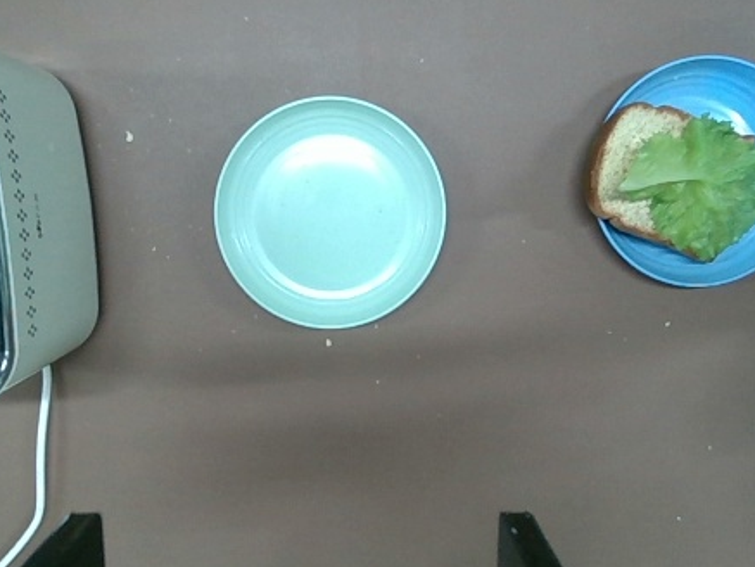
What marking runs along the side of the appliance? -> Rows of small dark diamond-like dot clusters
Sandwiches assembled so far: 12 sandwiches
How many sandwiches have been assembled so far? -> So far, 12 sandwiches have been assembled.
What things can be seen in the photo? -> There is a toaster with a white cord, a pale green plate, a blue plate, a slice of bread with lettuce on it, some crumbs, and two dark gripper tips on a grey-brown surface.
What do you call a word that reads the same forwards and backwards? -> A palindrome
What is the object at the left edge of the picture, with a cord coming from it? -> It is a pale green toaster.
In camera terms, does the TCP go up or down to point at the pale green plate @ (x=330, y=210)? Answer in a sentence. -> The gripper, to aim squarely at the pale green plate @ (x=330, y=210), must move in the image up.
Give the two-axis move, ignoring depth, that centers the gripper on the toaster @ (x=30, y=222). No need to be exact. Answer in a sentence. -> For the TCP to aim directly at the toaster @ (x=30, y=222), the required in-plane correction is 21 cm to the left and 7 cm up.
